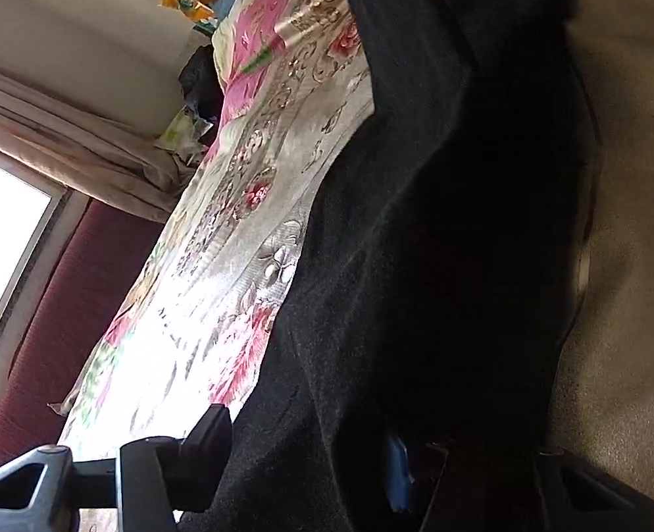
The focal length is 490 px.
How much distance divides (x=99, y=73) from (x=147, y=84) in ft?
0.811

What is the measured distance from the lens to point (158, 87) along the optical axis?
2135 millimetres

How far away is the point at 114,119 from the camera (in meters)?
2.036

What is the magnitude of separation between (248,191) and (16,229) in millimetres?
1936

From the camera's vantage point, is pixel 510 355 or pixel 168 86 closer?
pixel 510 355

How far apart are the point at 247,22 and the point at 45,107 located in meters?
1.442

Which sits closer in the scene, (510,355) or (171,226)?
(510,355)

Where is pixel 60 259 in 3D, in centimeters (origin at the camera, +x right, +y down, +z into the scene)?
(-118.4, -4.4, 195.8)

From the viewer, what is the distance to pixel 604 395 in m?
0.111

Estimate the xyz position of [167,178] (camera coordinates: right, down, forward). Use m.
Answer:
(-0.696, -0.394, 2.059)

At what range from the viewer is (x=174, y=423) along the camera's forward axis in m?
0.404

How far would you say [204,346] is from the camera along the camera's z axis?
441 millimetres

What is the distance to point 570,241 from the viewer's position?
148 mm

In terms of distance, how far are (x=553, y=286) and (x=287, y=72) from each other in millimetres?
702

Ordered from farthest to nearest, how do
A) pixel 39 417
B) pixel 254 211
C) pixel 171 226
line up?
pixel 39 417, pixel 171 226, pixel 254 211

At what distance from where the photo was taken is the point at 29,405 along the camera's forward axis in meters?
1.754

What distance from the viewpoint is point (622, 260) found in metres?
0.132

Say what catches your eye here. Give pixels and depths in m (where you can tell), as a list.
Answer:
- pants (458,241)
- floral bedspread (241,254)
- maroon panel (63,340): 1.843 m
